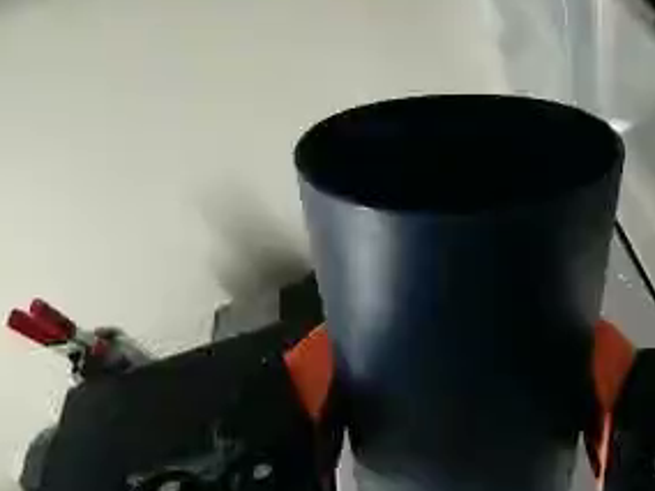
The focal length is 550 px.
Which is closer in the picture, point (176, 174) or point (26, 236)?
point (176, 174)

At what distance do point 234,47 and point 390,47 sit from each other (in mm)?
144

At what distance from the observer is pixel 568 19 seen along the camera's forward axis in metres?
0.452

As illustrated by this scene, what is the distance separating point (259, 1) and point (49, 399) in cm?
75.7

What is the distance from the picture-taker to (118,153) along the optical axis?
62.8 cm

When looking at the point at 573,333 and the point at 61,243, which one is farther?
the point at 61,243

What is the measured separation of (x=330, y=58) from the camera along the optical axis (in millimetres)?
543

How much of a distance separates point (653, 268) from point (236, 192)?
45.5cm

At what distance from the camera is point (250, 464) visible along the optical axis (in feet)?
0.424

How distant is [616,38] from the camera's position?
15.92 inches

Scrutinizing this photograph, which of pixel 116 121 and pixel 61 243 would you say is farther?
pixel 61 243

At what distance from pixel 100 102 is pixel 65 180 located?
0.371ft

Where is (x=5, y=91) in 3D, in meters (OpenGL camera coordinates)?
(-0.280, 0.139, -0.572)

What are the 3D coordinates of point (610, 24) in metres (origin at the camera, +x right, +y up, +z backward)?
(0.228, 0.182, -0.410)

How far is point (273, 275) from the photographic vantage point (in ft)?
2.583

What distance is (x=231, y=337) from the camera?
0.625 metres

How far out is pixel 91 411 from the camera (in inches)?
25.12

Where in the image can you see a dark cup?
[462,374]
